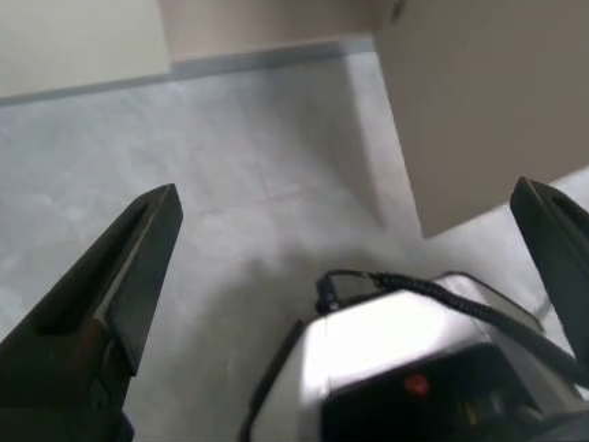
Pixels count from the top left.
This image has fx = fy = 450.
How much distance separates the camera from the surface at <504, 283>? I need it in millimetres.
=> I'd estimate 859 millimetres.
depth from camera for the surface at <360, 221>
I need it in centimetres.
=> That's 83.1 centimetres.
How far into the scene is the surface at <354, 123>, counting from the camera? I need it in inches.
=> It's about 34.2 inches away.
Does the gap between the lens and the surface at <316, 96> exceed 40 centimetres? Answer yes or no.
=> yes
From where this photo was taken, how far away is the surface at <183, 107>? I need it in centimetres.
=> It's 81.3 centimetres away.
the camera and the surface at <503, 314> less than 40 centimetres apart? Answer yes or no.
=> no
